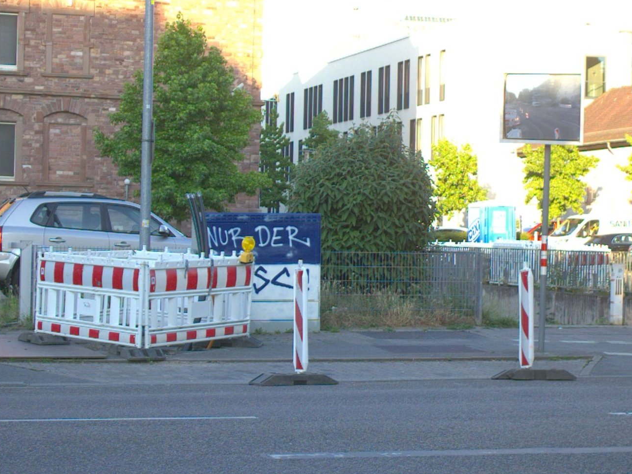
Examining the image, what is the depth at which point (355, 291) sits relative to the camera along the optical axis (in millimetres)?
25053

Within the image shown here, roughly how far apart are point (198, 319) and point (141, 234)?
4684 mm

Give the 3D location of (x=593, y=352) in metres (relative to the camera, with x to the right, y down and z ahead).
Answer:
(3.46, 1.43, 20.90)

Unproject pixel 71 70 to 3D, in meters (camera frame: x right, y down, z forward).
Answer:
(-8.62, -5.82, 58.84)

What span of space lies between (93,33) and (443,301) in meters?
36.4

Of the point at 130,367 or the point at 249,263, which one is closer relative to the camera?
the point at 130,367

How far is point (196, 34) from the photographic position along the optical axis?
52.6 meters

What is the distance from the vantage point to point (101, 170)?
59.2m

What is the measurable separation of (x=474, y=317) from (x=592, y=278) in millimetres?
12447

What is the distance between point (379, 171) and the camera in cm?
2546

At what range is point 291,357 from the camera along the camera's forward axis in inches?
761

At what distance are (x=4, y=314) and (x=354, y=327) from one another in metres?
4.86

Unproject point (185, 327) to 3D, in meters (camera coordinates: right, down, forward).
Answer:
(-1.51, 1.04, 19.32)

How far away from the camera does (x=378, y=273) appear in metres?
25.6

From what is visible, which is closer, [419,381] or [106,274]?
[419,381]

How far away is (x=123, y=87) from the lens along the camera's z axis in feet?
195

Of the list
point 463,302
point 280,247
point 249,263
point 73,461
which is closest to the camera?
point 73,461

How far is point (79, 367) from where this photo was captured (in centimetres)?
1808

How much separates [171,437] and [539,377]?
7.24 metres

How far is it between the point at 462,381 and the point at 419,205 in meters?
8.27

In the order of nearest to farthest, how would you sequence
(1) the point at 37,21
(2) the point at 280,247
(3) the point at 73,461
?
(3) the point at 73,461 < (2) the point at 280,247 < (1) the point at 37,21

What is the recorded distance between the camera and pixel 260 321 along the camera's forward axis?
67.7 ft

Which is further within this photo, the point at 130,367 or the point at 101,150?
the point at 101,150
